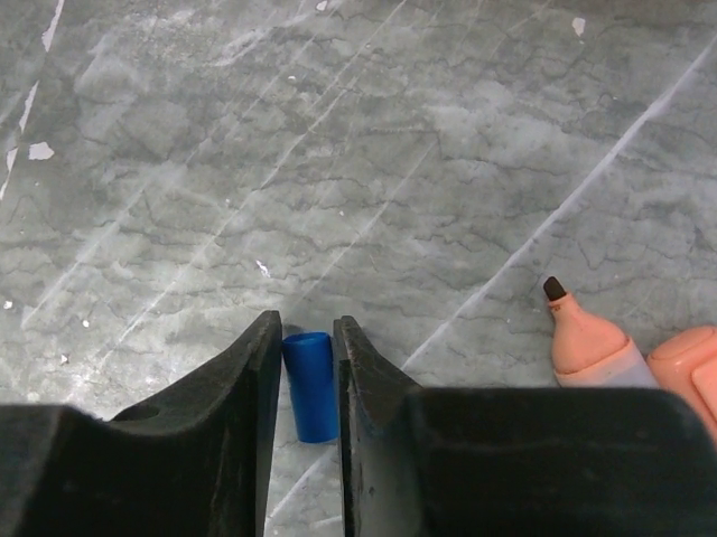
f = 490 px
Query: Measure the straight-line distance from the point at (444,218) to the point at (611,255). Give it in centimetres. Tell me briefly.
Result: About 5 cm.
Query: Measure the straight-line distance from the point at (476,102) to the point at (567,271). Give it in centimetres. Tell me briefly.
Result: About 6 cm.
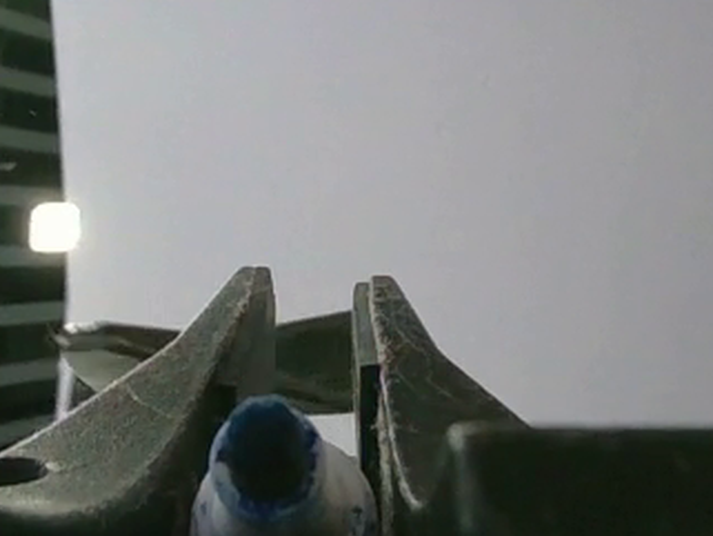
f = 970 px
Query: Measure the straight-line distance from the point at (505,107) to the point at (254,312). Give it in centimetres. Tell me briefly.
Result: About 63 cm.
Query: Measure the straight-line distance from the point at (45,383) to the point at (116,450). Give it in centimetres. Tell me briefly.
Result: About 275 cm.
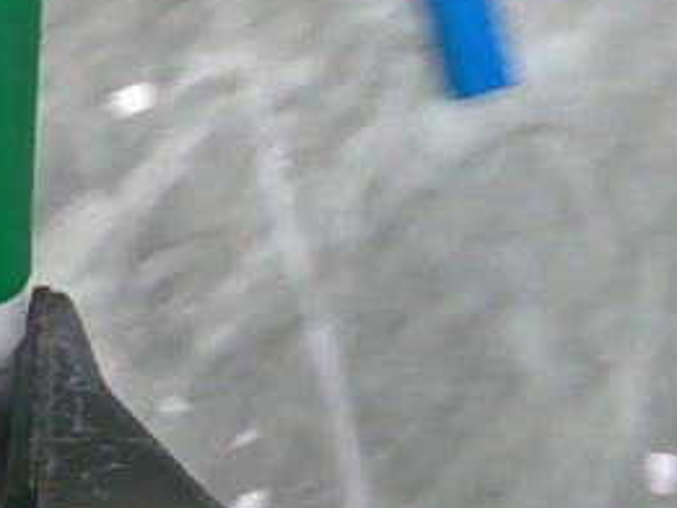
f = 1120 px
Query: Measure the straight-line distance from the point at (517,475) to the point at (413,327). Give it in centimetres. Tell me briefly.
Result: About 4 cm.
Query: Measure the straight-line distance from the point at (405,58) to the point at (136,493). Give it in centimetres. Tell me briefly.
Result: About 20 cm.
